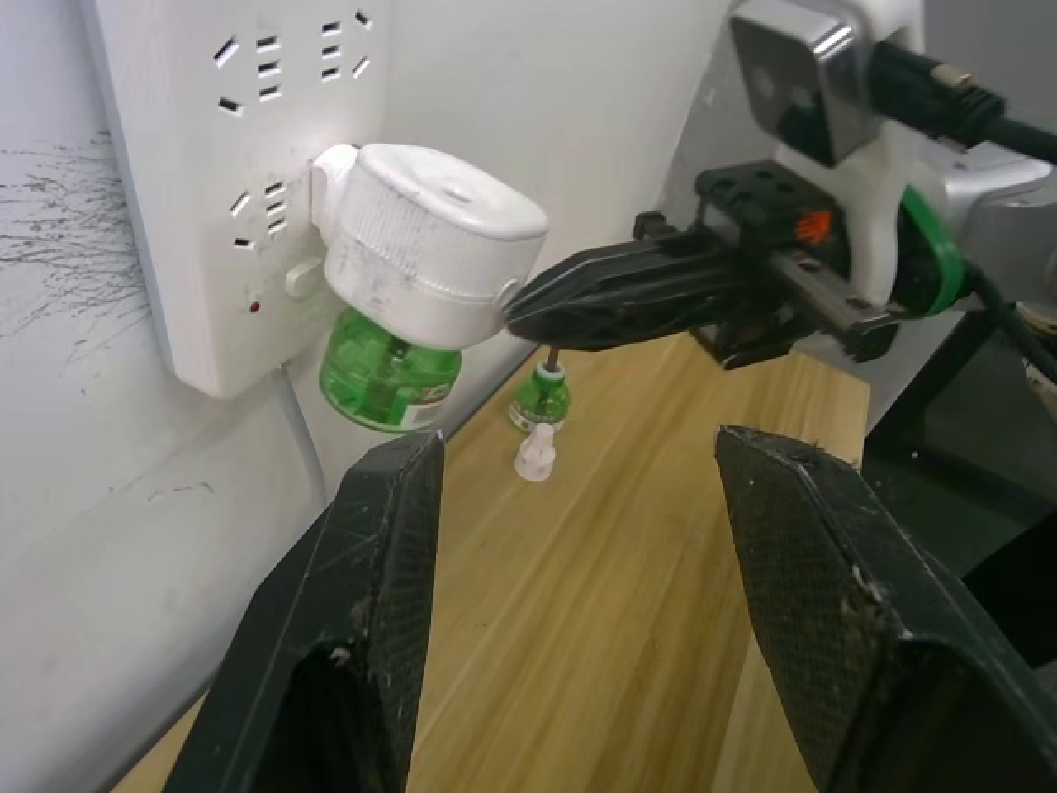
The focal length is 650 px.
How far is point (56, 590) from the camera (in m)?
0.215
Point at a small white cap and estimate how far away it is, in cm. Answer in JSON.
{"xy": [532, 453], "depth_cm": 43.7}
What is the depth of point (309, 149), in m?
0.187
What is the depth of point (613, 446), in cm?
48.6
